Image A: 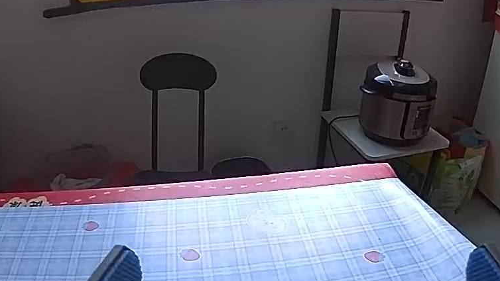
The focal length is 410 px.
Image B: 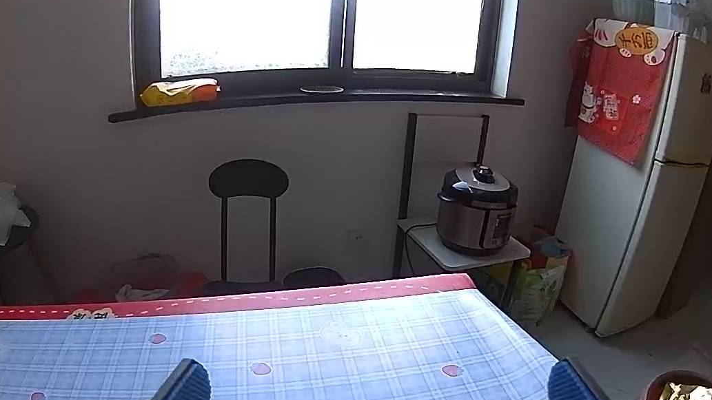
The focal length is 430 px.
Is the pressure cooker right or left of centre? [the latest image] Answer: right
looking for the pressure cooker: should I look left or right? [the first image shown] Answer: right
